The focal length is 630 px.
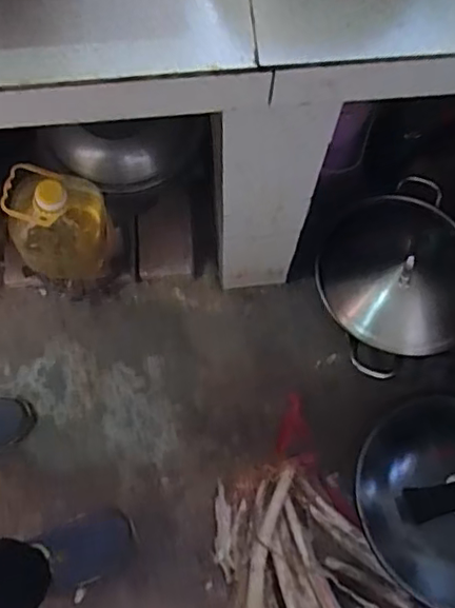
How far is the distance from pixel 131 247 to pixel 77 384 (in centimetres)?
28.8

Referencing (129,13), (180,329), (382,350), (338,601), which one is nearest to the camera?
(129,13)

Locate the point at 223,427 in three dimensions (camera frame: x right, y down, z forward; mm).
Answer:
(-8, 229, 1223)

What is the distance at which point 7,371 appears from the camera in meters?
1.229

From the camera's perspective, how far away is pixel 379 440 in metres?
1.128

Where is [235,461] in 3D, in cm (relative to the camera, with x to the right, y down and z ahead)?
(1.4, 28.6, 120.5)

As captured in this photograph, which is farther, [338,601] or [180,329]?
[180,329]

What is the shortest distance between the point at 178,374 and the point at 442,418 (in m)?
0.488

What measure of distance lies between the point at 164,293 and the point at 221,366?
0.604 ft

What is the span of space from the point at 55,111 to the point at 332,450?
0.868m

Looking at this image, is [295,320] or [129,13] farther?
[295,320]

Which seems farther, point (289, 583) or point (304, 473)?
point (304, 473)

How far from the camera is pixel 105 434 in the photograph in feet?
4.029

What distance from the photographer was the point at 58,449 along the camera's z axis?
47.70 inches

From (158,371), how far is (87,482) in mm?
235

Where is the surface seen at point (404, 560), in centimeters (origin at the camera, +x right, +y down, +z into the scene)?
(29.1, 41.5, 109.6)

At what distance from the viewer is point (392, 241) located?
1130 millimetres

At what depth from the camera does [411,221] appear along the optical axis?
113.0cm

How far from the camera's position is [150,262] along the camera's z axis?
1.248 m

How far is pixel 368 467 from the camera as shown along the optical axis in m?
1.128

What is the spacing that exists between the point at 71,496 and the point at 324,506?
1.507 ft

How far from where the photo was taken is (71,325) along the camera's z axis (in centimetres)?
123.6

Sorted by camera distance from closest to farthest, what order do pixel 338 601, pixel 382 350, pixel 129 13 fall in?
pixel 129 13
pixel 338 601
pixel 382 350
